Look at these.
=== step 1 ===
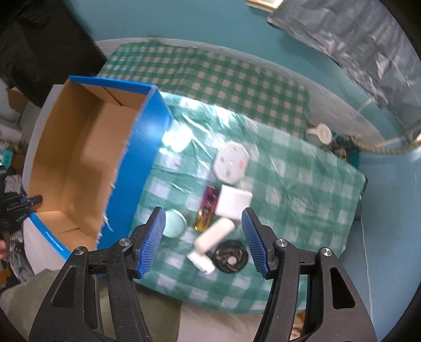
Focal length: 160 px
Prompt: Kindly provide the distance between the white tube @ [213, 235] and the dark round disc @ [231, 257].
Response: about 5.5 cm

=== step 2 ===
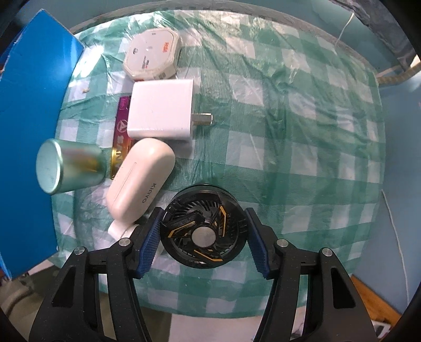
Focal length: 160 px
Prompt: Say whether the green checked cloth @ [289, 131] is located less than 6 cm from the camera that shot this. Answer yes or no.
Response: no

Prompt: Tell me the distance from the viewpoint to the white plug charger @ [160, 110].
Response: about 11.2 cm

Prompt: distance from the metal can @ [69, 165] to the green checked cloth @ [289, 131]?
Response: about 18.9 cm

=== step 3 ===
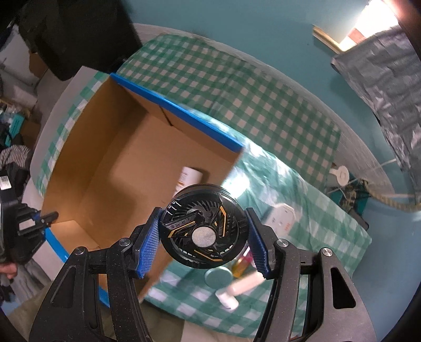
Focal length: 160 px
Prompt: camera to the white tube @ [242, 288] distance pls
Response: about 22.0 cm

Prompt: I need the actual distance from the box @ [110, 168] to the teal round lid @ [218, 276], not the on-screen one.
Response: about 27.2 cm

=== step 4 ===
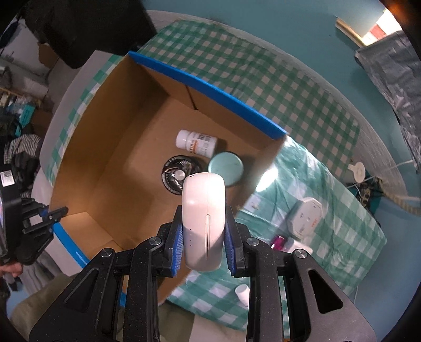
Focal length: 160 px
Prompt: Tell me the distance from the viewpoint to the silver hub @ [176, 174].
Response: about 23.1 cm

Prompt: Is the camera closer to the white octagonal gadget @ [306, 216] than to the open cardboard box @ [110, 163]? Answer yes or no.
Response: yes

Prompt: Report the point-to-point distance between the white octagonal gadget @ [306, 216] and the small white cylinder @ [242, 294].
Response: about 17.4 cm

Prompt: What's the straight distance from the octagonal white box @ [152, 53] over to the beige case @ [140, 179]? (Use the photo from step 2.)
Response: about 11.4 cm

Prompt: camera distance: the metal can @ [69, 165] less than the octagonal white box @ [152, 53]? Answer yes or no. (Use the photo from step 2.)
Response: yes

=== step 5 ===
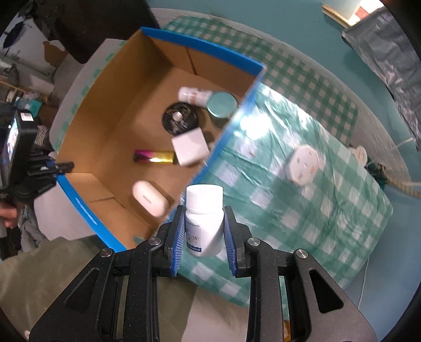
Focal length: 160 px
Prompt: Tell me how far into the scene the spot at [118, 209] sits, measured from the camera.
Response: about 26.7 cm

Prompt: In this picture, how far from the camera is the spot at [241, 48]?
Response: about 59.7 cm

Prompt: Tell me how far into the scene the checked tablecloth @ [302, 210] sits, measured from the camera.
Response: about 24.5 cm

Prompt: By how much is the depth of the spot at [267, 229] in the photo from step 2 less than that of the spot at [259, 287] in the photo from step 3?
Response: 16.3 cm

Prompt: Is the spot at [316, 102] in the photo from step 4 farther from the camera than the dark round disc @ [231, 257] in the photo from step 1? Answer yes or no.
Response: yes

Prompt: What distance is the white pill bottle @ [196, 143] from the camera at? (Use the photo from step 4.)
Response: about 22.6 cm

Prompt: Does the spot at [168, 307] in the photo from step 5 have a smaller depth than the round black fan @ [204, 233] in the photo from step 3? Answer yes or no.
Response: no

